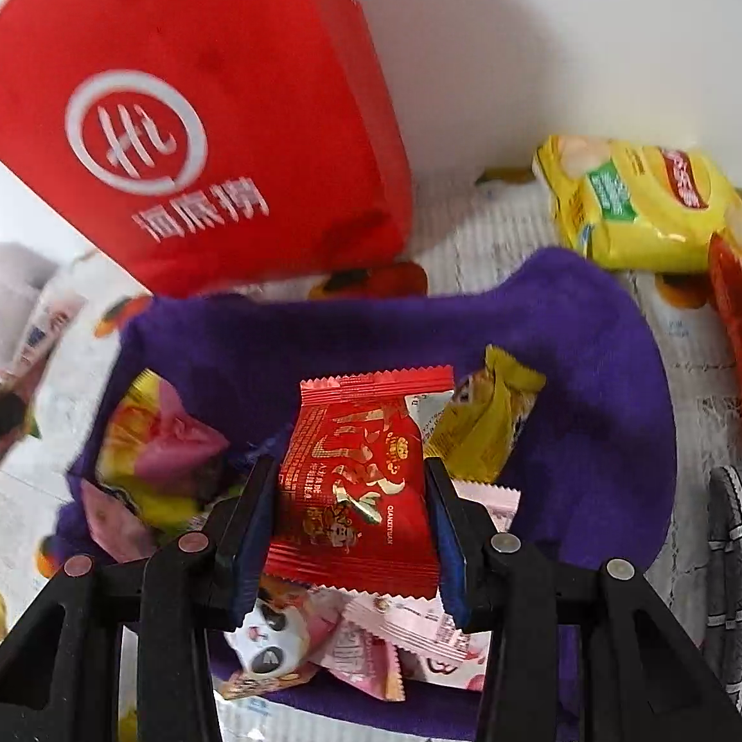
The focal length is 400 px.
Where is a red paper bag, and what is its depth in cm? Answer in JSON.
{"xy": [186, 90], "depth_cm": 13.2}
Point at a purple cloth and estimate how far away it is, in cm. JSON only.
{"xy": [593, 464], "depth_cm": 15.6}
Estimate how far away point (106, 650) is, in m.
0.048
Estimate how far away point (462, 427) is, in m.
0.152
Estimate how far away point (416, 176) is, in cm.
29.6
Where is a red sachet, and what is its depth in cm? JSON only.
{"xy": [350, 528], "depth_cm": 9.4}
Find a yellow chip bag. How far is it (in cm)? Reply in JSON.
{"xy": [629, 206], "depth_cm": 17.5}
